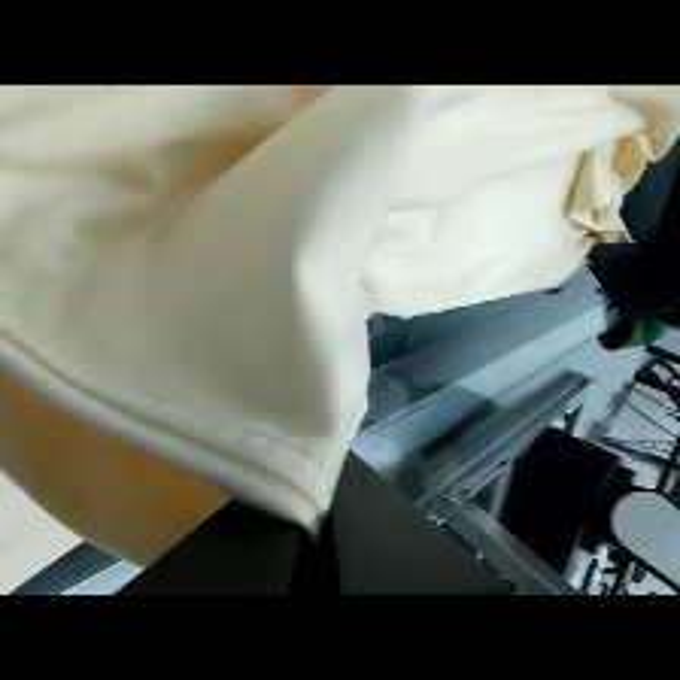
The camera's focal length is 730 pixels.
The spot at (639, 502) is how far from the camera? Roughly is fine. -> About 62cm from the camera.
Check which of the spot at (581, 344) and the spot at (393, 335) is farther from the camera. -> Farther: the spot at (581, 344)
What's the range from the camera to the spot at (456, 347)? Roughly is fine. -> Estimated at 53cm.
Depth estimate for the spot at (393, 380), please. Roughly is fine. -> Roughly 46cm from the viewpoint.
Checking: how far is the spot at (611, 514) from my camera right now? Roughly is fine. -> 63cm, roughly.
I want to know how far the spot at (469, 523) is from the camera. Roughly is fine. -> About 52cm from the camera.
